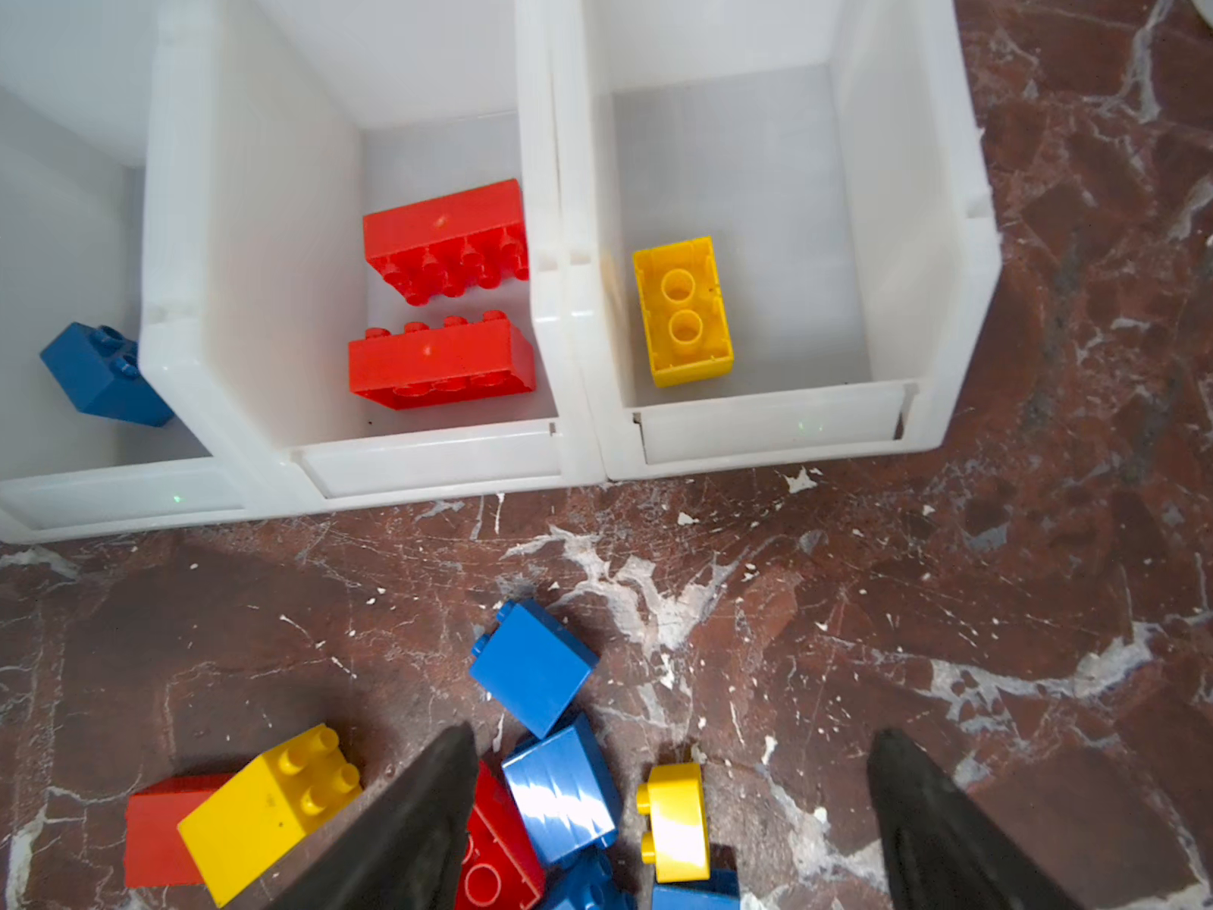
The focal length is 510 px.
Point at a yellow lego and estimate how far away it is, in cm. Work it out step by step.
Pixel: (297, 785)
Opposite edges: (238, 772), (296, 843)
Apparent span = sqrt((296 - 238)^2 + (843 - 772)^2) = 92 px
Actual span ≈ 3.2 cm
Depth = focal length * actual span / apparent span = 510 * 3.2 / 92 = 17.7 cm
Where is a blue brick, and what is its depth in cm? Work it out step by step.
Pixel: (559, 782)
Opposite edges: (520, 811), (608, 773)
Apparent span = sqrt((608 - 520)^2 + (811 - 773)^2) = 96 px
Actual span ≈ 3.5 cm
Depth = focal length * actual span / apparent span = 510 * 3.5 / 96 = 18.6 cm
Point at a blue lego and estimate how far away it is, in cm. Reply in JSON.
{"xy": [89, 358], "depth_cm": 20.6}
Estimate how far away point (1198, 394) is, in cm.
20.7
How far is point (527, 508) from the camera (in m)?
0.22
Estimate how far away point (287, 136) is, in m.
0.20
